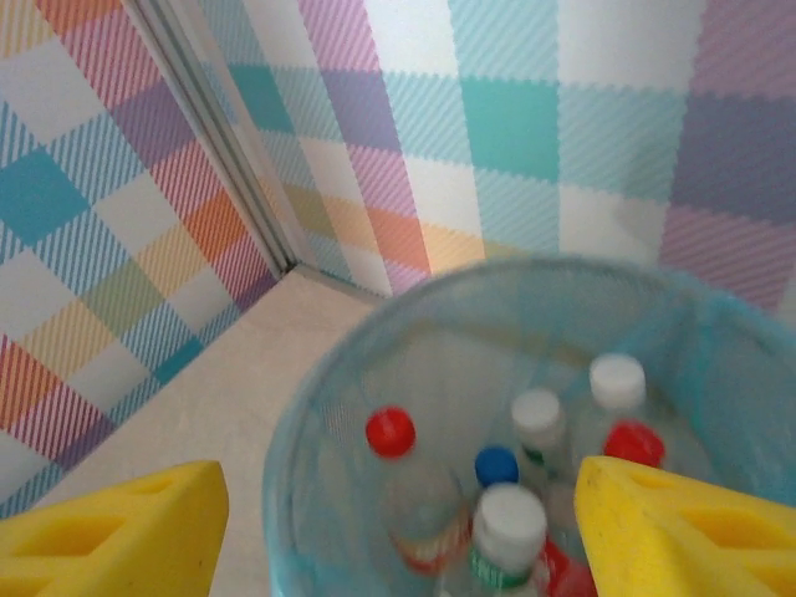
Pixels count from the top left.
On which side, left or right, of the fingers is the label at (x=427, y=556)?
right
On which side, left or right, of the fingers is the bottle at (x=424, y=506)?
right
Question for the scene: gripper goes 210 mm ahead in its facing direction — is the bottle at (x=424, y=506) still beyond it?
no
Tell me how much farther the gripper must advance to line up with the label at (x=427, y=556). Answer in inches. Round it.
6
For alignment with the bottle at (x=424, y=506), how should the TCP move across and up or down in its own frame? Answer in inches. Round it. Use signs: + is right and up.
(1, -8)
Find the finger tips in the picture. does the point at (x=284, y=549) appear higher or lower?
lower
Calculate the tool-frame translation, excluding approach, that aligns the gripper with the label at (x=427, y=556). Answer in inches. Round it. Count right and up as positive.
(1, -9)
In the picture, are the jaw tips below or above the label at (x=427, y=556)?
above
